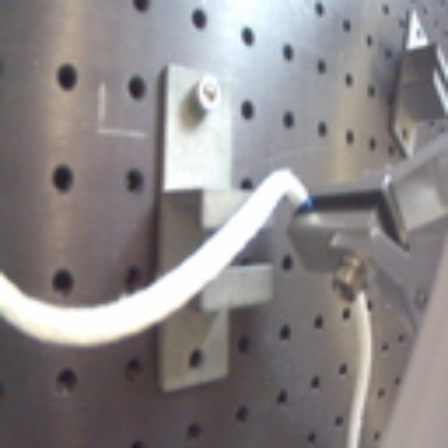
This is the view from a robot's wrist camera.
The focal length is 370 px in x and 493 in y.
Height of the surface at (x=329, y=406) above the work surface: 0.00 meters
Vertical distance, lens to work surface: 0.12 meters
